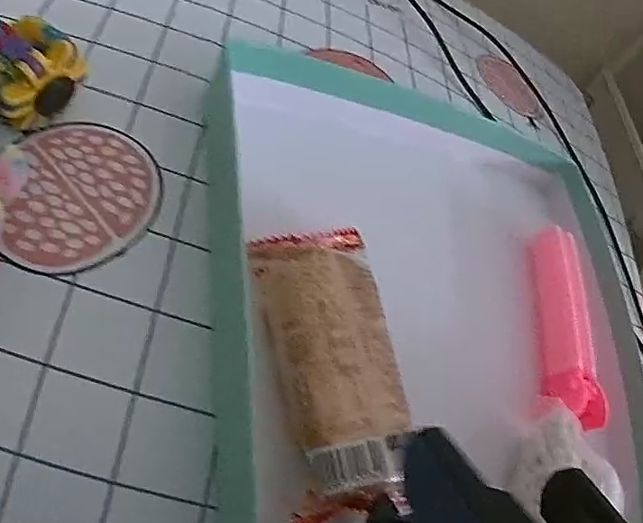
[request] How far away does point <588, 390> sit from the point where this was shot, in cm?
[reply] About 23.3 centimetres
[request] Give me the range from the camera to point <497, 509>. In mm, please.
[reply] About 84 millimetres
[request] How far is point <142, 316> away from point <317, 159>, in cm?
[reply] About 11.0 centimetres
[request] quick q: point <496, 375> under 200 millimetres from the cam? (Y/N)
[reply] N
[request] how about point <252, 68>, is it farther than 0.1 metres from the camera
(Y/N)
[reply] Y
